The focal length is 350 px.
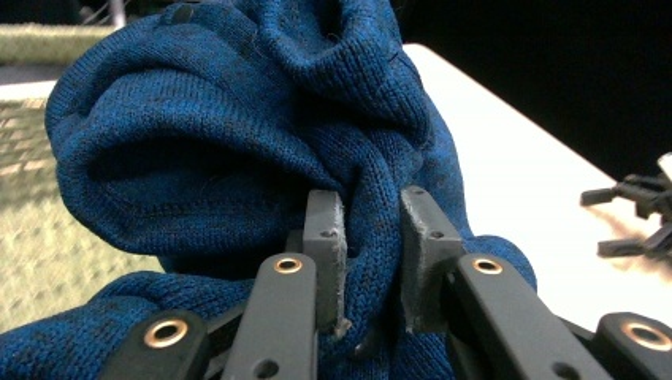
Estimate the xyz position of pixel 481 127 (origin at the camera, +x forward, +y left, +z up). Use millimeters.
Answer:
(575, -242, 105)

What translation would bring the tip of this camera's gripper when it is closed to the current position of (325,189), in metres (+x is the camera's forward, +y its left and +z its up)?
(-0.013, 0.013, 0.008)

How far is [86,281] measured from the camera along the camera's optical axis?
229mm

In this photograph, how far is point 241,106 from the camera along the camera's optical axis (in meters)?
0.09

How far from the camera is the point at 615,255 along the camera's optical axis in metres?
0.42

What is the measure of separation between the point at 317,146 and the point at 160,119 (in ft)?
0.13

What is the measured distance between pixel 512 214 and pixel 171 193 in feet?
1.42

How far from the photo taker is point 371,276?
8.7cm

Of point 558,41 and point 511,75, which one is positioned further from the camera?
point 511,75

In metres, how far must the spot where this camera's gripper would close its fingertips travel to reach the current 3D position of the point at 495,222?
0.36

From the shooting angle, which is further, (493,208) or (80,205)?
(493,208)

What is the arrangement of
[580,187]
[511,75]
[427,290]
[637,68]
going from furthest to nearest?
[511,75]
[637,68]
[580,187]
[427,290]

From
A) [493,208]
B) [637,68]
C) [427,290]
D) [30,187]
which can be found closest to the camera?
[427,290]

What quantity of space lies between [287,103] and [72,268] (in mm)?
226

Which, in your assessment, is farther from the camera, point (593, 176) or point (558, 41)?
point (558, 41)

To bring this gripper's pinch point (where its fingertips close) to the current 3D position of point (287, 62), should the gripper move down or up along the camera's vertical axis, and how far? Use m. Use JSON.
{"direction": "up", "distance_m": 0.041}

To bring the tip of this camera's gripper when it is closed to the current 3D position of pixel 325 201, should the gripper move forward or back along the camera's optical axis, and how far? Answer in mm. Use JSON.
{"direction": "back", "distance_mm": 20}

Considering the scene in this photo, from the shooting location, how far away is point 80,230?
0.25 meters

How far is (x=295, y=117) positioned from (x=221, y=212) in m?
0.04

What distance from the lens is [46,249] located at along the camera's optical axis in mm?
234

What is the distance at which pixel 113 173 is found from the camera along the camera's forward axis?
96 mm

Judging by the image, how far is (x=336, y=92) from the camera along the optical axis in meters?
0.09

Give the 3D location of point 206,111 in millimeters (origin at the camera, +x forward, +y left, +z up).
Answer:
(88, 33, 20)

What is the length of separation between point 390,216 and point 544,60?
1.28 meters

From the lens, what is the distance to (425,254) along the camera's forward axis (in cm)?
7.7

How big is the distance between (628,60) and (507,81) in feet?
1.08

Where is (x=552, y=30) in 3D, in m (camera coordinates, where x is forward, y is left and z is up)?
(1.063, -0.674, 0.498)
